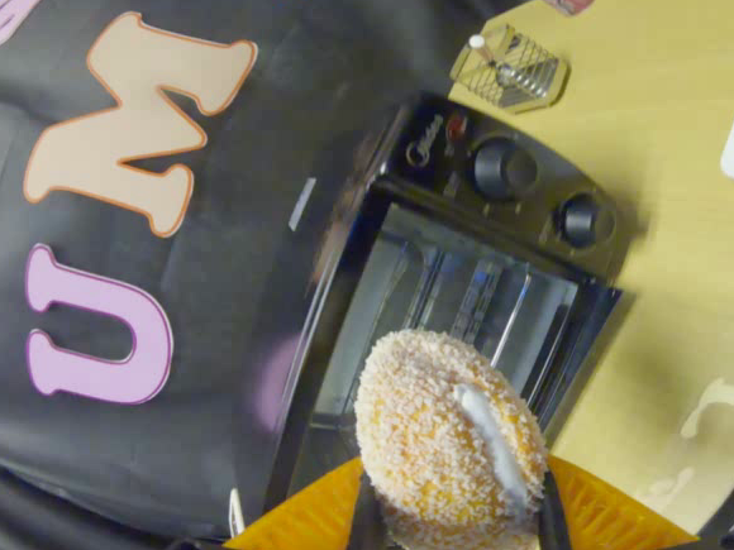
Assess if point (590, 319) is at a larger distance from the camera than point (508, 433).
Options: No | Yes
Yes
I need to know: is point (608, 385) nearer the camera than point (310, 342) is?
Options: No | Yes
No
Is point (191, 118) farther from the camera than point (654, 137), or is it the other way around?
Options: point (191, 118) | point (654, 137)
point (191, 118)
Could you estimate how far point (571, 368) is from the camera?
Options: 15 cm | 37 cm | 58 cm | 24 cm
24 cm
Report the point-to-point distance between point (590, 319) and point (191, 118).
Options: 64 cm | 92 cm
64 cm
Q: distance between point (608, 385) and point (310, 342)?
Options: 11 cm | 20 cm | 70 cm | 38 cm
20 cm
